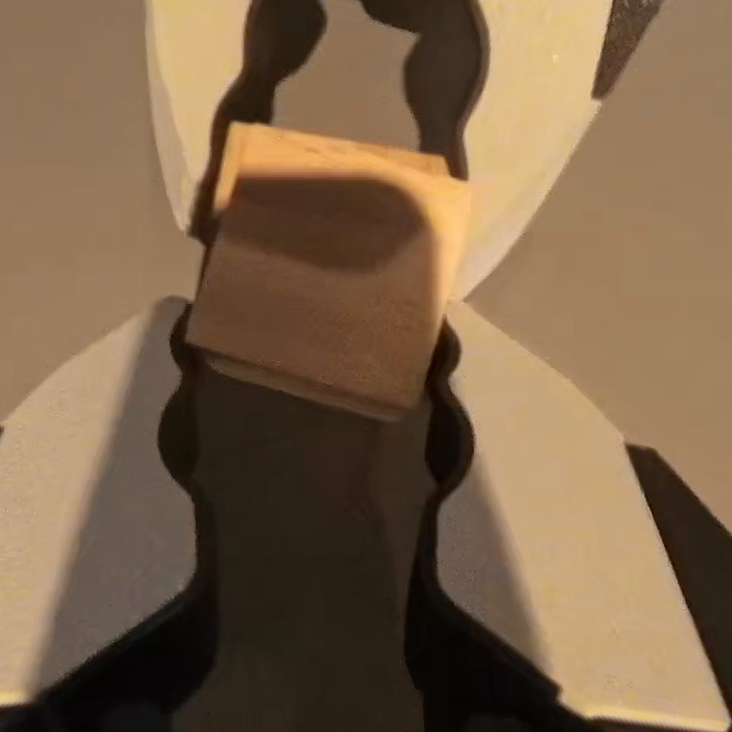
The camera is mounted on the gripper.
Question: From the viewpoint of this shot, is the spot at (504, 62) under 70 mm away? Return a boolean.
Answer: False

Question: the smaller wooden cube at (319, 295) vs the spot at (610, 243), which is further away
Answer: spot at (610, 243)

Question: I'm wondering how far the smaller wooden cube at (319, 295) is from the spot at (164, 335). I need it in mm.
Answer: 25

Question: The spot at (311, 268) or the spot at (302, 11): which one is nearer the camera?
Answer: spot at (311, 268)

